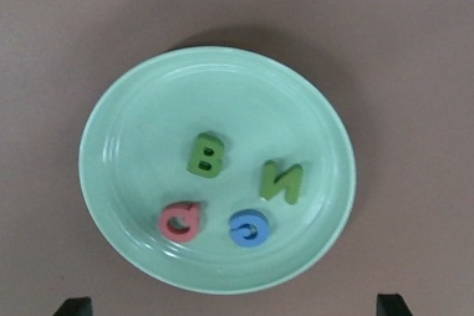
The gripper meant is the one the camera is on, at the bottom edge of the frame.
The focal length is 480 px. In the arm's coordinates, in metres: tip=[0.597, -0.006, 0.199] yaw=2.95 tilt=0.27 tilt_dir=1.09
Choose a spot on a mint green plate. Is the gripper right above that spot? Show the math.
Mint green plate: pixel (234, 95)
Going straight down, the gripper lands at: (270, 111)
Offset right in the picture ≈ -0.026 m
Offset up in the picture ≈ 0.012 m
Picture right, in the arm's axes = (cos(yaw), sin(yaw)) = (cos(2.95), sin(2.95)) = (-0.982, 0.190)
Picture up, in the arm's axes = (-sin(yaw), cos(yaw)) = (-0.190, -0.982)
Move = offset right × picture right + offset up × picture up = -0.026 × (-0.982, 0.190) + 0.012 × (-0.190, -0.982) = (0.023, -0.017) m
New position = tip + move = (0.597, -0.006) + (0.023, -0.017) = (0.620, -0.023) m
Distance to move = √(0.023² + (-0.017)²) = 0.029 m
Lined up (within 0.02 m)? 0.029 ≥ 0.02, so no
